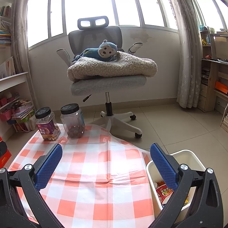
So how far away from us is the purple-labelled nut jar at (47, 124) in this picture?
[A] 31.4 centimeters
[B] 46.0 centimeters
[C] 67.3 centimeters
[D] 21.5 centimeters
[B]
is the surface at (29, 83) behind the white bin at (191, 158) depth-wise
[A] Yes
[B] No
[A]
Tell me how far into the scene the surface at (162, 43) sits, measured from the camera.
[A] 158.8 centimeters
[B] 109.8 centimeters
[B]
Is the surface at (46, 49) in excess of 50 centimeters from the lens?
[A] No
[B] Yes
[B]
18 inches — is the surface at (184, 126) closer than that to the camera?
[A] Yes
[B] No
[B]
